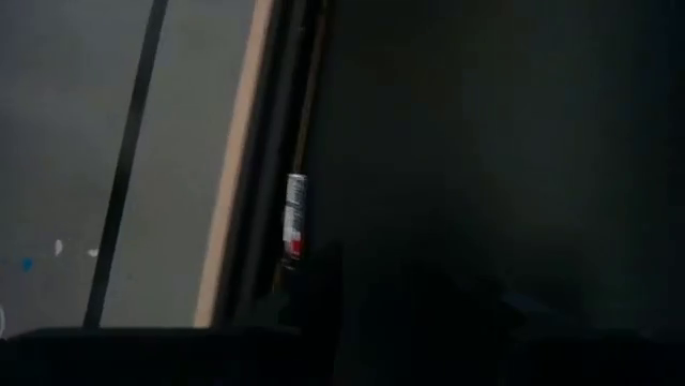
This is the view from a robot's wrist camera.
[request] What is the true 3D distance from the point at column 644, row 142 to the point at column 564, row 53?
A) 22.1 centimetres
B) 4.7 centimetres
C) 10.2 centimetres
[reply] B
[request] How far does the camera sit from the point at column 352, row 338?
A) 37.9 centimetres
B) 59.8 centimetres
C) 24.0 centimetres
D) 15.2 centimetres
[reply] D
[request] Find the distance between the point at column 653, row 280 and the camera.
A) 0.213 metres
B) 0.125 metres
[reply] B
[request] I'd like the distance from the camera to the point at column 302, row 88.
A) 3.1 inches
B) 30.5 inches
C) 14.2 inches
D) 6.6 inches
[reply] D
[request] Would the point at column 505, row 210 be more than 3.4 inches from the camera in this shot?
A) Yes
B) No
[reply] A
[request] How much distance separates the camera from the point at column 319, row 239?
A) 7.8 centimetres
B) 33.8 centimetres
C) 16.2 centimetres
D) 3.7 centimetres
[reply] C
